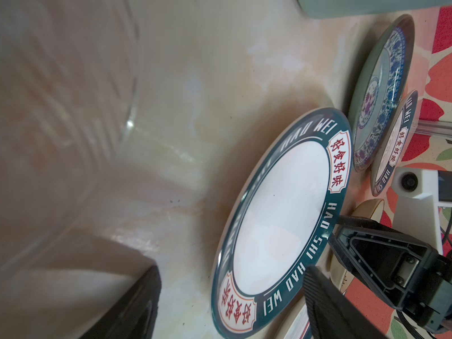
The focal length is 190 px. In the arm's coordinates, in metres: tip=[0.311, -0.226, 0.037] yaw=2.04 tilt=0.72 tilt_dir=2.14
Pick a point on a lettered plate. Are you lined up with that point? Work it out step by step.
Lettered plate: pixel (286, 207)
Going straight down, the gripper lands at: (221, 265)
Offset right in the image: about 0.077 m
Offset up in the image: about -0.008 m (measured in the arm's xy plane; from this camera angle, the point appears above the landing spot)
Image right, in the arm's axes = (cos(yaw), sin(yaw)) = (cos(2.04), sin(2.04)) = (-0.452, 0.892)
Image up, in the arm's axes = (-sin(yaw), cos(yaw)) = (-0.892, -0.452)
Move = offset right * image right + offset up * image up = 0.077 * (-0.452, 0.892) + (-0.008) * (-0.892, -0.452) = (-0.028, 0.072) m
New position = tip + move = (0.311, -0.226) + (-0.028, 0.072) = (0.283, -0.154) m
Length of the move = sqrt((-0.028)^2 + 0.072^2) = 0.077 m
Lined up (within 0.02 m)? 0.077 >= 0.02, so no
